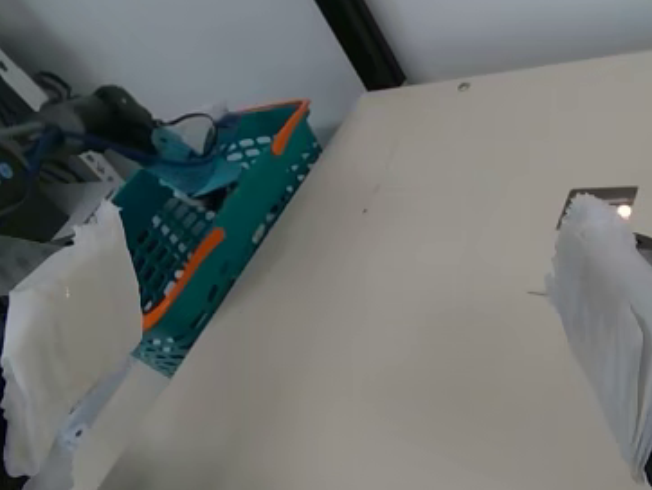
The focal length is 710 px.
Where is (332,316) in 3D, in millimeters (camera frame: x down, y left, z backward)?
(69, -7, -684)

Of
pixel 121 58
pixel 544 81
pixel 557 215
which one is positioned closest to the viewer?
pixel 557 215

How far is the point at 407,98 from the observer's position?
2.905 feet

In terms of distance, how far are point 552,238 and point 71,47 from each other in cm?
104.0

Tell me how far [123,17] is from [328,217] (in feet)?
1.98

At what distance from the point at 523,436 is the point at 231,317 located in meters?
0.37

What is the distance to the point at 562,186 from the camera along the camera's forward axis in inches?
25.00

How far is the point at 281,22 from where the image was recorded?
100.0 centimetres

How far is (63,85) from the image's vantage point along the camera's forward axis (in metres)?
1.44

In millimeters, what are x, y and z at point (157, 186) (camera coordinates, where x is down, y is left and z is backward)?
(-83, 236, -1025)

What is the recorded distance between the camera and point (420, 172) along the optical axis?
76.6 centimetres

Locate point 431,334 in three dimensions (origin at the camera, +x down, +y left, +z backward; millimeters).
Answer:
(76, -91, -599)

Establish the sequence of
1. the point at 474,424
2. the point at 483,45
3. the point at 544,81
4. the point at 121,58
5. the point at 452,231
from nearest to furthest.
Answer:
the point at 474,424, the point at 452,231, the point at 544,81, the point at 483,45, the point at 121,58

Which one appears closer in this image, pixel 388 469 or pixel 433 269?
pixel 388 469

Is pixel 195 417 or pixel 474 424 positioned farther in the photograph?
pixel 195 417

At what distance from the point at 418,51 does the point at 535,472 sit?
0.60 m

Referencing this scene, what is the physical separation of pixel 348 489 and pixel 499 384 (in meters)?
0.14

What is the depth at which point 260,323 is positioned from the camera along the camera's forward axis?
2.414ft

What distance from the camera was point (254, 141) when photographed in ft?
3.40

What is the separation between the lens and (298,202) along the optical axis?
33.69 inches

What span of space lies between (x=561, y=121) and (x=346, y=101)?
0.42m

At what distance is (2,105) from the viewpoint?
1344mm

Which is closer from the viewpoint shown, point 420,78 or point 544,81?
point 544,81
